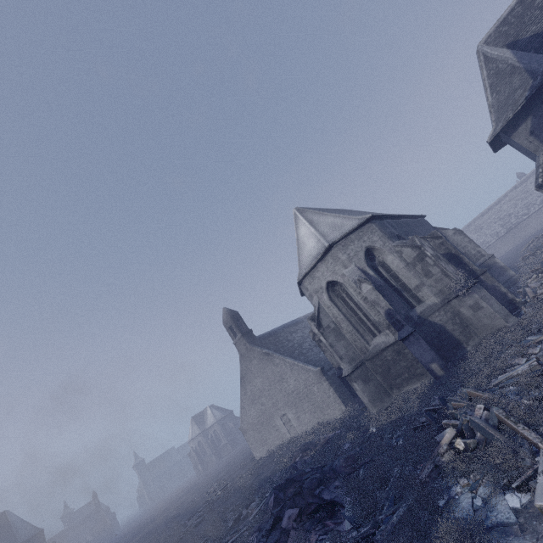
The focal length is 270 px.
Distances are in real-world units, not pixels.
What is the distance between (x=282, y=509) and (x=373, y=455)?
10.6 feet

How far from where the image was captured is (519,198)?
52.6 m

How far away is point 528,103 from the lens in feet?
41.3

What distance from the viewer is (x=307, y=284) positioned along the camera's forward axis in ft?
49.1

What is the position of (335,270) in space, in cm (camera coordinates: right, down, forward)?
(326, -6, 1382)

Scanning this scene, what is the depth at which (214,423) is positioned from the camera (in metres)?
66.9

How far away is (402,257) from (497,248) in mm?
55080

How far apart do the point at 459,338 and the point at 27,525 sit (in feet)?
181

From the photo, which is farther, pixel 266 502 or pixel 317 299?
pixel 317 299

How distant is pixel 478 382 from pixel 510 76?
48.2 feet

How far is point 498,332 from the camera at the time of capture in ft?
35.6

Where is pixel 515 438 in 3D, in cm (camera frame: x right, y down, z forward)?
(463, 316, 515)

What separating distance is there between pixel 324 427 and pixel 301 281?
959cm

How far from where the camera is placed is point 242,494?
1622 centimetres

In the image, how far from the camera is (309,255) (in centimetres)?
1522

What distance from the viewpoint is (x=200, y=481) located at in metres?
48.1

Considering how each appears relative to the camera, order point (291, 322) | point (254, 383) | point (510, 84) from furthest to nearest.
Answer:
1. point (291, 322)
2. point (254, 383)
3. point (510, 84)

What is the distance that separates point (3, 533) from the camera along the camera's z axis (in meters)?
33.7

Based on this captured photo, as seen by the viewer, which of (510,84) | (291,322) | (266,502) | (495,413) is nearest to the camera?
(495,413)

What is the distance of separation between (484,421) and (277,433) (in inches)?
841

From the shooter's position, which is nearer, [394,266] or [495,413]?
[495,413]

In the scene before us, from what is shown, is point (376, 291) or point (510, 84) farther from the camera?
point (510, 84)

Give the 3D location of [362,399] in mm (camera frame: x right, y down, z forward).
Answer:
(4302, 6022, 12805)
